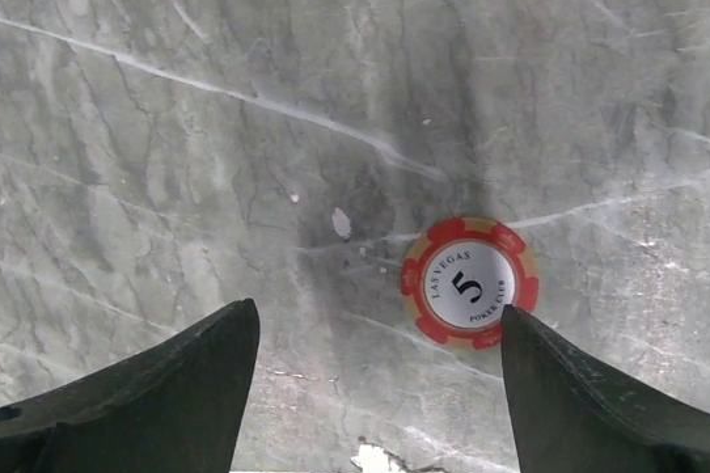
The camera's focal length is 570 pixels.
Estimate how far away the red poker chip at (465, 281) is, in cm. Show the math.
Real span: about 4.0 cm
Endpoints: (418, 328), (515, 234)
Span in the image = sqrt((515 - 418)^2 + (328 - 234)^2) = 135 px
Depth = focal length * real span / span in the image = 570 * 4.0 / 135 = 16.9 cm
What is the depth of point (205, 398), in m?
0.110
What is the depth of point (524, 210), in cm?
16.1
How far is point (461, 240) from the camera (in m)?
0.162
